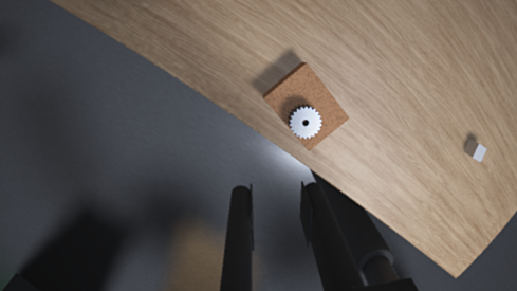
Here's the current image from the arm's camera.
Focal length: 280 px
Q: Operator question: is the box at (309, 94) on the right of the gripper?
A: yes
Q: Given the gripper's current pointing direction, how far ahead of the fingertips is the box at (309, 94) in centimetres? Number only.
A: 25.2
Q: Looking at the image, does the gear sit to the right of the end effector?
A: yes
Q: What's the remaining forward stroke to the gear in centimetres? Number only.
A: 22.9
